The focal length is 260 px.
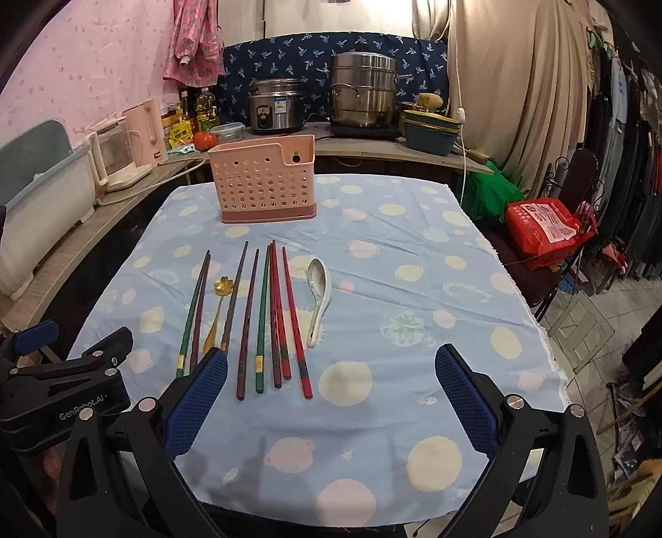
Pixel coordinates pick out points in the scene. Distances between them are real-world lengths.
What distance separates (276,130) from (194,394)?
3.705 ft

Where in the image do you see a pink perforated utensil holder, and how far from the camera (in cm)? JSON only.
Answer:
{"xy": [263, 182], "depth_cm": 41.1}

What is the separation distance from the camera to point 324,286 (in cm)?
31.8

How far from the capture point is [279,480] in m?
0.160

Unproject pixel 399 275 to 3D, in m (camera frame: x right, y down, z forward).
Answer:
(0.093, -0.004, 0.346)

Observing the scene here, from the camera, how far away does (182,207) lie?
0.529m

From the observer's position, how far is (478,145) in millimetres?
1031

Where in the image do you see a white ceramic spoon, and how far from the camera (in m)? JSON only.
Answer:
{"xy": [319, 298], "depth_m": 0.315}

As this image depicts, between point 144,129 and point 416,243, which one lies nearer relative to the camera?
point 416,243

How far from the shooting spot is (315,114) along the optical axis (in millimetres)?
1179

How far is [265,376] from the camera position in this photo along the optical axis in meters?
0.236

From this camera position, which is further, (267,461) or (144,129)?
(144,129)

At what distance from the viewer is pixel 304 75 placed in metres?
0.996

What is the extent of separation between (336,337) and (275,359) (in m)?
0.070

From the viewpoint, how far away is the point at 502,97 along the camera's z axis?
80.8 centimetres

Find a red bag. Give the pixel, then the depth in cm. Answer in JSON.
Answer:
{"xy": [546, 224], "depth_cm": 76.1}

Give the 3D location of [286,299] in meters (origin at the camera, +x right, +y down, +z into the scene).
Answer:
(-0.057, 0.026, 0.315)

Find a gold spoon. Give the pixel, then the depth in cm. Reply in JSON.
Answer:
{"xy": [217, 315], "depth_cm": 29.3}

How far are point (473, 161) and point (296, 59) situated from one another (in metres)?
0.976

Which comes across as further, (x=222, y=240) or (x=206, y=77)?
(x=206, y=77)

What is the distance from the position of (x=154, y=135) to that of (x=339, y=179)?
0.628 m
